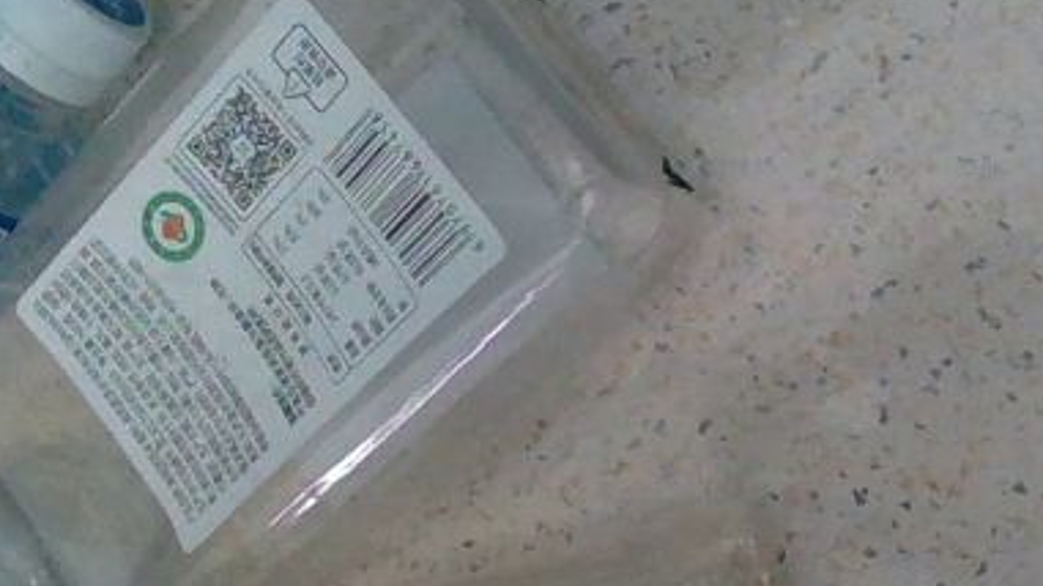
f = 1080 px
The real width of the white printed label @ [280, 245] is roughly 5.8 centimeters.
